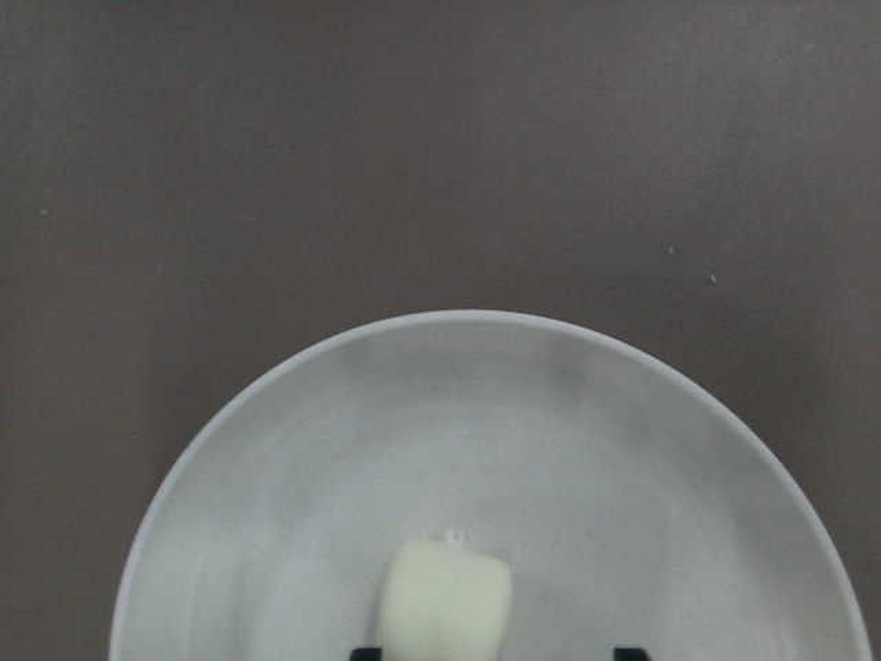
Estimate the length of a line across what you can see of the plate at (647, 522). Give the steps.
Actual span ≈ 16.7 cm
Edge pixels: (161, 486), (794, 486)
Apparent span = 794 − 161 = 633 px
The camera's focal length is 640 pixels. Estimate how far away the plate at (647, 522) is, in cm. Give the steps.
Distance = focal length × actual span ÷ apparent span = 640 × 16.7 ÷ 633 = 16.9 cm
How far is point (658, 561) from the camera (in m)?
0.182
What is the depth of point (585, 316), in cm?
19.4
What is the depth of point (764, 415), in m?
0.184
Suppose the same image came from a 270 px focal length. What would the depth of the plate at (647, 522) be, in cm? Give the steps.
Distance = focal length × actual span ÷ apparent span = 270 × 16.7 ÷ 633 = 7.1 cm
